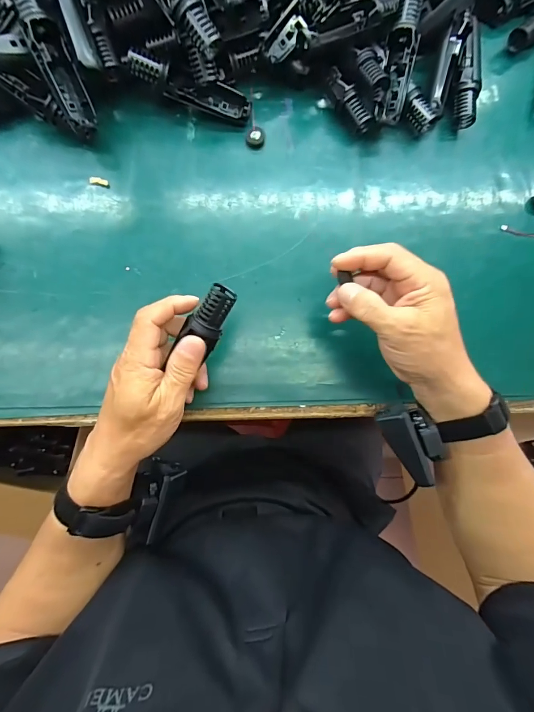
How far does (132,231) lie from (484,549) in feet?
1.47

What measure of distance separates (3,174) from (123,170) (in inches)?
4.74

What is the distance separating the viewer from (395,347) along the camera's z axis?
0.895ft

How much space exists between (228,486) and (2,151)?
449 mm

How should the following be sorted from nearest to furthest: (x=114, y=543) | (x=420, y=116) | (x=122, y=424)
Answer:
1. (x=122, y=424)
2. (x=114, y=543)
3. (x=420, y=116)

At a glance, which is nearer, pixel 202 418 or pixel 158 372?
pixel 158 372

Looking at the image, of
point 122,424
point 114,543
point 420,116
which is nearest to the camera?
point 122,424

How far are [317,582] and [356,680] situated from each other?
0.07 m

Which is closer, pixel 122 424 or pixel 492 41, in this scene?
pixel 122 424

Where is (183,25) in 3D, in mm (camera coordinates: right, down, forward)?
(-72, -284, 297)

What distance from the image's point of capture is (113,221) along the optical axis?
0.36 m

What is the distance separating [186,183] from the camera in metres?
0.37

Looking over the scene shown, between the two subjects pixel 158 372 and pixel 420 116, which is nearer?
pixel 158 372

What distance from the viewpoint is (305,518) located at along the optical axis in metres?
0.39

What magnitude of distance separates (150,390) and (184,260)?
0.15 metres

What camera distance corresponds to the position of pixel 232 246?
14.57 inches

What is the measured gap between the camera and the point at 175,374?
283 mm

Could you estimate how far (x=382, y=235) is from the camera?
380 millimetres

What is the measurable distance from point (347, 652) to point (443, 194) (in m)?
0.42

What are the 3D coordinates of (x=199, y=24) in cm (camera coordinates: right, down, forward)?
(-5.6, -27.8, 28.9)

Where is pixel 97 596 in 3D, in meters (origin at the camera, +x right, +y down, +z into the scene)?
(-0.138, 0.195, 0.300)

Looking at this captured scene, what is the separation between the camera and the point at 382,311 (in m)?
0.27

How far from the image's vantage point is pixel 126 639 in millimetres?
241
